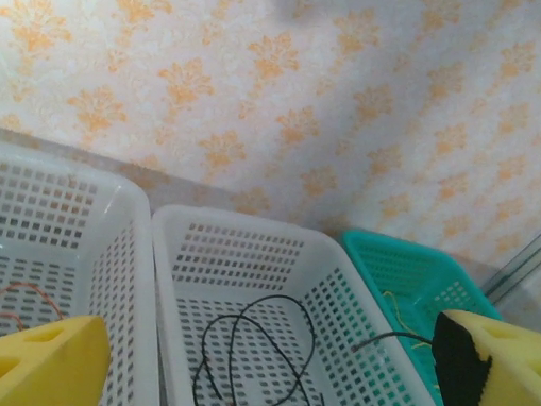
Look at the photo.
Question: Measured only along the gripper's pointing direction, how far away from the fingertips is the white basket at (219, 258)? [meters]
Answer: 0.354 m

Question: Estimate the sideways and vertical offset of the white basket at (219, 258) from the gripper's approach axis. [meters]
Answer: left by 0.063 m / down by 0.242 m

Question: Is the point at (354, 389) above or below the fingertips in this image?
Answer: below

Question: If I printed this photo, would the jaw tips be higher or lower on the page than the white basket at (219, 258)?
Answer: lower

